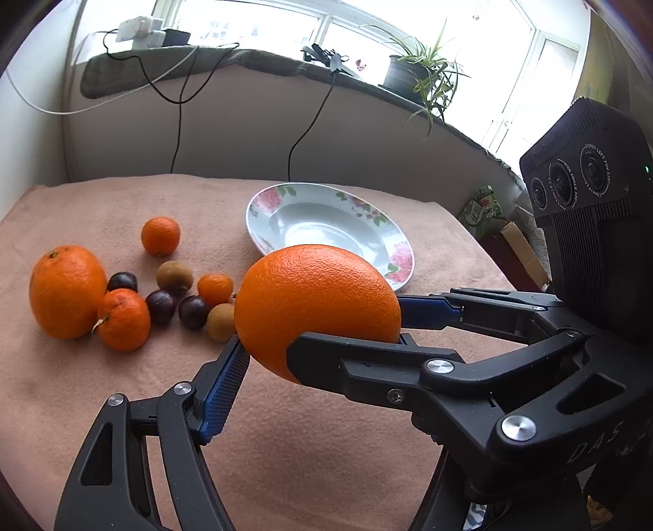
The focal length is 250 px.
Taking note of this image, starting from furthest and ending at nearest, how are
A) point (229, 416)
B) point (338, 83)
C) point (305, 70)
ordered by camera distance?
point (338, 83) > point (305, 70) > point (229, 416)

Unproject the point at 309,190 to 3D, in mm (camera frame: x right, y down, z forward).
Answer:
(-15, -100, 302)

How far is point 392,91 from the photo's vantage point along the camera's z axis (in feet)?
1.602

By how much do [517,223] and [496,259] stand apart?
0.476 metres

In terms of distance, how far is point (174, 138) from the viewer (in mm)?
352

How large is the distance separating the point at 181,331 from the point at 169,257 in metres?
0.078

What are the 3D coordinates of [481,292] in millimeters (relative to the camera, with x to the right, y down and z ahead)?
(91, 12, 122)

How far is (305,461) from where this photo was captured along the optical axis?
11.8cm

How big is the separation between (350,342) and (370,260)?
20.9 centimetres

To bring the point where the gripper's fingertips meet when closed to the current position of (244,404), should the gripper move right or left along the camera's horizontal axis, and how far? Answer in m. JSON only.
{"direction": "left", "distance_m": 0.048}

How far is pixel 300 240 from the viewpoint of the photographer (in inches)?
10.42

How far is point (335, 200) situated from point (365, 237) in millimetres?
62

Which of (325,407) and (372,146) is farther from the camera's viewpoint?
(372,146)

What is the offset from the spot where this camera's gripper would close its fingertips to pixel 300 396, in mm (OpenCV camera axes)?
(-13, 48, 20)

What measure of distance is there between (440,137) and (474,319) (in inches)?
25.27

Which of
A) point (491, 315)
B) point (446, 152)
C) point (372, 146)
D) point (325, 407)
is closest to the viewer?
point (491, 315)

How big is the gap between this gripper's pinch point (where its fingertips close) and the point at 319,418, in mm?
62

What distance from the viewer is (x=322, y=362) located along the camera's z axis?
2.85 inches

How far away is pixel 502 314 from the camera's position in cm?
9.8

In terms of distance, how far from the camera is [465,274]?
33.8cm

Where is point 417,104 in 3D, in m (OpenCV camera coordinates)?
(0.249, -0.430, 0.508)

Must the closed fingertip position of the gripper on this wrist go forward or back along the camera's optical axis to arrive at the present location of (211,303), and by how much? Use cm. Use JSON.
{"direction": "forward", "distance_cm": 4.2}

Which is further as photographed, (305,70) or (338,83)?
(338,83)

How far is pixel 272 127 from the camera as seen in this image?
1.359 ft

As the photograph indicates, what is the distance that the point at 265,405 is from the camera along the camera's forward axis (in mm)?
139

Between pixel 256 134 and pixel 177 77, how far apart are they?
0.645 feet
